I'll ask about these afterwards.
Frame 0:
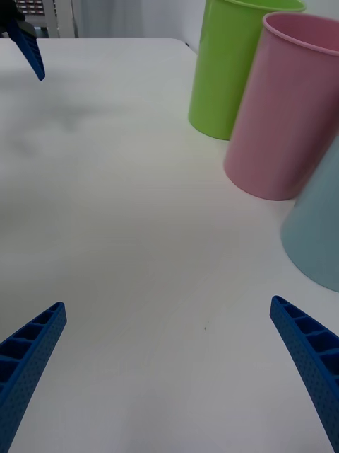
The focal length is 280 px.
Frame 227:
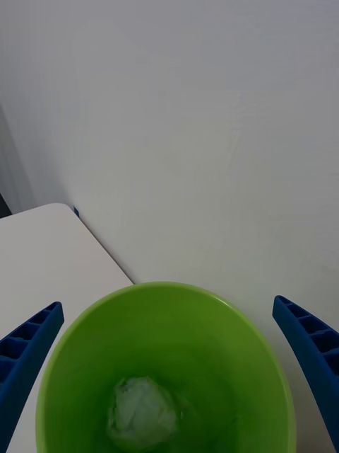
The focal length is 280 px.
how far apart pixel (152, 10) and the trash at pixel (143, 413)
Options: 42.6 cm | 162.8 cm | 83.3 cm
42.6 cm
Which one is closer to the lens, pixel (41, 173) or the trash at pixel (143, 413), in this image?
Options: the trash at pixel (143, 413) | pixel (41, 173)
the trash at pixel (143, 413)
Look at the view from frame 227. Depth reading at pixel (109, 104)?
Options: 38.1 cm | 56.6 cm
38.1 cm
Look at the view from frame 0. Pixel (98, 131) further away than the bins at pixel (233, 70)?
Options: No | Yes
Yes
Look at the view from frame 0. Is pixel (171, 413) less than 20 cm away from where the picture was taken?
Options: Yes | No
No
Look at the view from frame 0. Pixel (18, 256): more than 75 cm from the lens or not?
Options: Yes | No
No
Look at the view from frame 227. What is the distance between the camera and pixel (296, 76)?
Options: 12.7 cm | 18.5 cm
18.5 cm
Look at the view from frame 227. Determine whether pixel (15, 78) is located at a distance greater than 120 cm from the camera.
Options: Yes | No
No
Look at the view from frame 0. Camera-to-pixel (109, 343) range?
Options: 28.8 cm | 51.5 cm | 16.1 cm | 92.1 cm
28.8 cm
